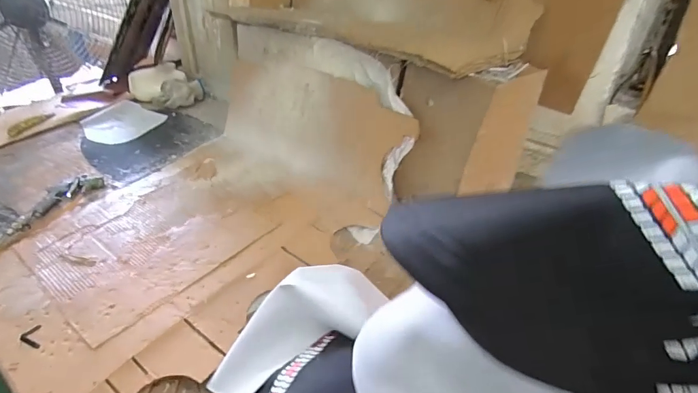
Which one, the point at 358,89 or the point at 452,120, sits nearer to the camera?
the point at 452,120

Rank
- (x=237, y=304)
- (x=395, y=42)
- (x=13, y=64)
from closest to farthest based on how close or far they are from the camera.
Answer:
(x=237, y=304) → (x=395, y=42) → (x=13, y=64)

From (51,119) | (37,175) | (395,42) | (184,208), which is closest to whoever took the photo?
(395,42)

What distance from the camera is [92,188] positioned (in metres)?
1.05

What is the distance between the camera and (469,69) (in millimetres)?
796

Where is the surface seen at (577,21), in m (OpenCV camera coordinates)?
(0.618, -0.474, 1.108)

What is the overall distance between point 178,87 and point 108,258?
0.71 m

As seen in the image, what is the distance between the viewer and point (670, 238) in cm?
21.7

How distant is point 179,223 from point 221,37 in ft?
2.23

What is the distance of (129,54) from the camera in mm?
1462

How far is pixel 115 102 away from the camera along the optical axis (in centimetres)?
140.1

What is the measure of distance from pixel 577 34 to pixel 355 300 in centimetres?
97.5

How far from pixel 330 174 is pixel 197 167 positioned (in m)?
0.39

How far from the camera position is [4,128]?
4.037ft

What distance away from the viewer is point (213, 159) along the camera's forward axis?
1161 mm

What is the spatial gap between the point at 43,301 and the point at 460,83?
0.92 m

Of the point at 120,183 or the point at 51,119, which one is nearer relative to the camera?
the point at 120,183

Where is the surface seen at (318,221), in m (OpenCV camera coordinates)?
(-0.069, 0.058, 0.938)

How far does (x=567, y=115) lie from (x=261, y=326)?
94.0 centimetres

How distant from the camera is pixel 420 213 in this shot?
35.5 cm

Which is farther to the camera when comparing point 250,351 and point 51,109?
point 51,109

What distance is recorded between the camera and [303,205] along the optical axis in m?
0.98

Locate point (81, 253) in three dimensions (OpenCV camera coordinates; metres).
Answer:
(-0.565, 0.121, 0.864)
